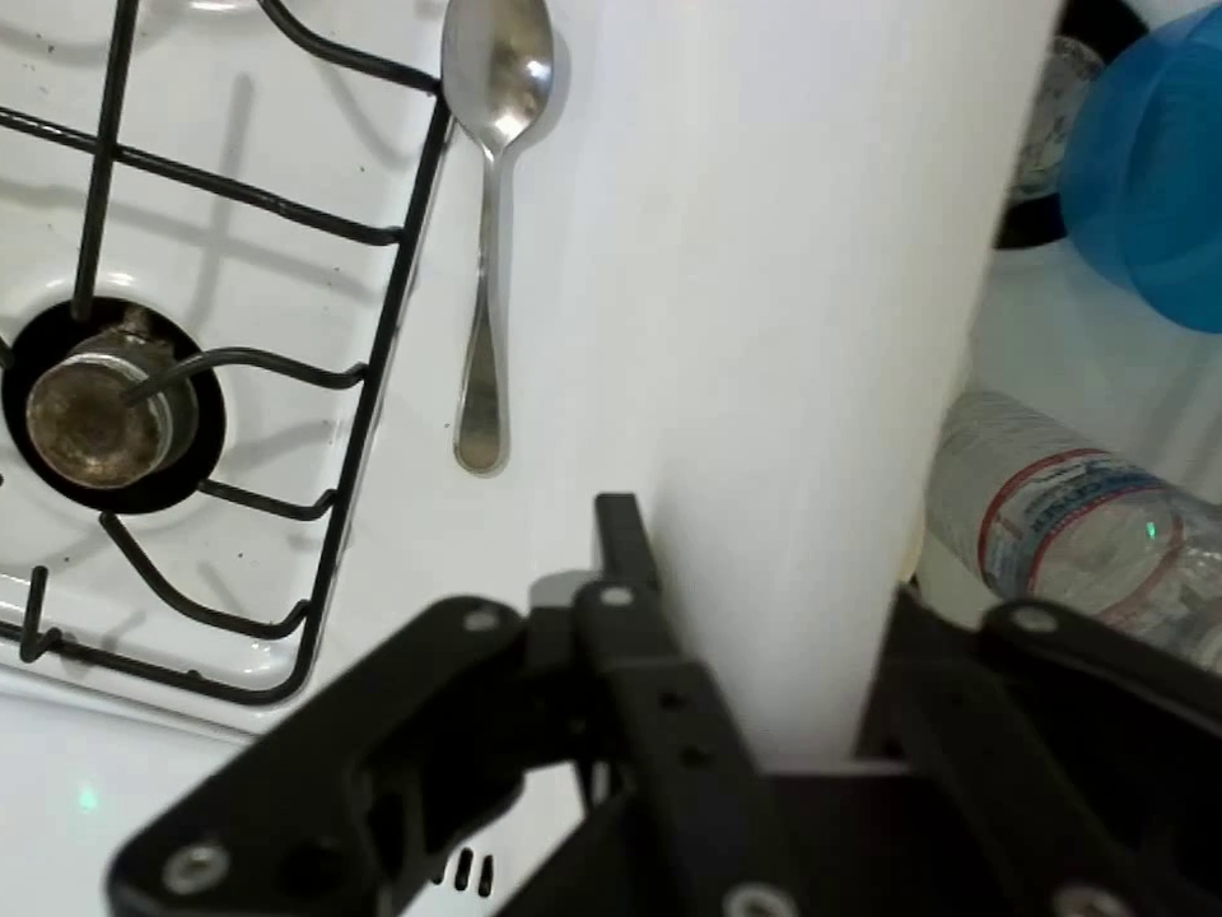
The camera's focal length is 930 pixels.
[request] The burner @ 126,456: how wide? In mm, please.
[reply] 99 mm
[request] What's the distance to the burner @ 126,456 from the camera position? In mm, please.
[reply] 414 mm
